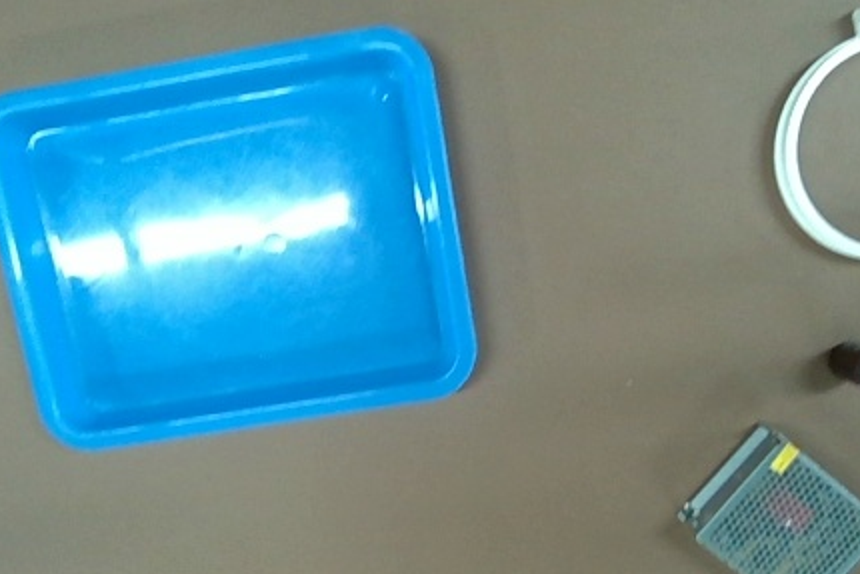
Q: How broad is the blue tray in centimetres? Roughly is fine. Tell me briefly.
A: Roughly 33 cm.
